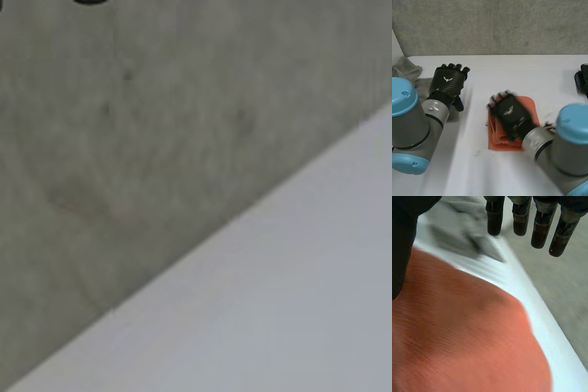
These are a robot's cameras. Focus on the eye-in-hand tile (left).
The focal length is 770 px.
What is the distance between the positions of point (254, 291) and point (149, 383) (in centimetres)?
10.4

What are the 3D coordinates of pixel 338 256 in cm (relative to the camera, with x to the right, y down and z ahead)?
(9.3, 4.1, 51.9)

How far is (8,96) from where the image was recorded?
0.662 meters

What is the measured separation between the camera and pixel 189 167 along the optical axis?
735 mm

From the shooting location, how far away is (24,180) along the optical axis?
66.6cm

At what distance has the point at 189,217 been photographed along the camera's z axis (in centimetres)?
73.4

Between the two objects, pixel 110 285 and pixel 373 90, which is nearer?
pixel 110 285

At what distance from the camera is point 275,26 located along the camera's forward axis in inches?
30.55

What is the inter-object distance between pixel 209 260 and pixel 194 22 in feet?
0.745

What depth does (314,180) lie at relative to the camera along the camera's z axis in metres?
0.718

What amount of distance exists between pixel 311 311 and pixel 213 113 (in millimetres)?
319

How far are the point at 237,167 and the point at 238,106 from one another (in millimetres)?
58

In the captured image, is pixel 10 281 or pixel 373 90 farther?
pixel 373 90

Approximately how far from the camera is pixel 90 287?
69.0 cm

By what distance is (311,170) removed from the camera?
0.763 metres

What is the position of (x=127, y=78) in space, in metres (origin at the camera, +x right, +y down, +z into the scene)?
(-0.063, -0.105, 0.709)

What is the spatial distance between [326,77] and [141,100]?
0.201 m

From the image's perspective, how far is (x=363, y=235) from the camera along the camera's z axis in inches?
20.96

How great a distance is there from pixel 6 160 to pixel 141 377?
0.249 m

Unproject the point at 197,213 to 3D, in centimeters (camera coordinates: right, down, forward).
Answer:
(0.1, 1.8, 73.8)
